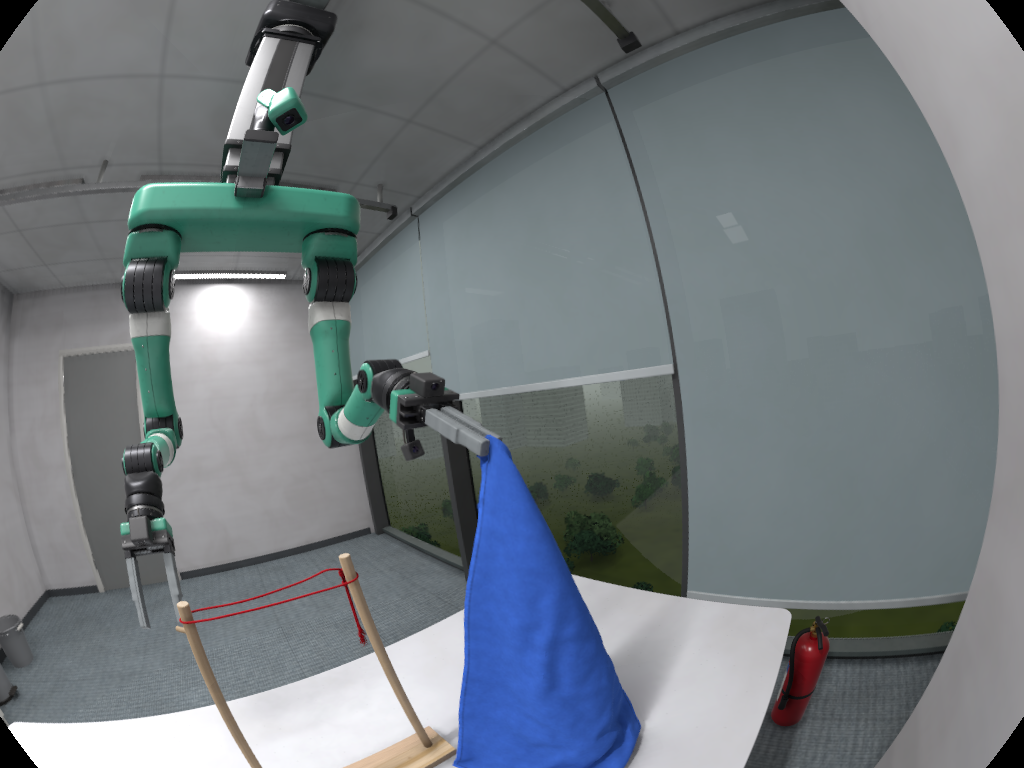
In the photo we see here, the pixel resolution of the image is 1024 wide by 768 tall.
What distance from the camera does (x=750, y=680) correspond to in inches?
14.40

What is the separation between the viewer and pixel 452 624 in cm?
71.5

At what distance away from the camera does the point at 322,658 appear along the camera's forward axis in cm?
136.2

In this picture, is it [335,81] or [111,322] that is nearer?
[335,81]

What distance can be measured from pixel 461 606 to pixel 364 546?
150.9cm

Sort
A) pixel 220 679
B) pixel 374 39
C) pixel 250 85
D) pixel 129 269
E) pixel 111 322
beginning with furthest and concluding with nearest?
pixel 111 322 → pixel 220 679 → pixel 374 39 → pixel 250 85 → pixel 129 269

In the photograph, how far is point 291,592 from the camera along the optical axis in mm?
2052

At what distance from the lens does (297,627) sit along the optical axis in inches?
63.82

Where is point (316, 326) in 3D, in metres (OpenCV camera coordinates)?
(-0.392, -0.115, 0.661)

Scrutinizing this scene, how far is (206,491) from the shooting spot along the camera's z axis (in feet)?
7.48

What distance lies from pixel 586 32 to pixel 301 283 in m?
3.22

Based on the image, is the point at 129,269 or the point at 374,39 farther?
the point at 374,39

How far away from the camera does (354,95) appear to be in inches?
44.58

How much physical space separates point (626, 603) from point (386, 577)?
2255 mm

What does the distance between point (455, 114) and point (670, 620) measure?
2.04 m

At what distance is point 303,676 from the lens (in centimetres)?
119.0

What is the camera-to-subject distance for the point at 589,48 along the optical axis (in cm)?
103.4

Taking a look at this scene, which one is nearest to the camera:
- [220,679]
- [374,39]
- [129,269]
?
[129,269]

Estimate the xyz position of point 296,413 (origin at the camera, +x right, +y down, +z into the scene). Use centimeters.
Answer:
(-198.9, 27.2, 299.1)

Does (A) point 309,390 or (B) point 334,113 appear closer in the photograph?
(B) point 334,113

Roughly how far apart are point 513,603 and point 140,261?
0.81 m

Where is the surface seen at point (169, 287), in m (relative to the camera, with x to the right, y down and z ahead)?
(-0.624, -0.176, 0.447)

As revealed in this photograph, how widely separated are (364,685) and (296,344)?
3.24 metres
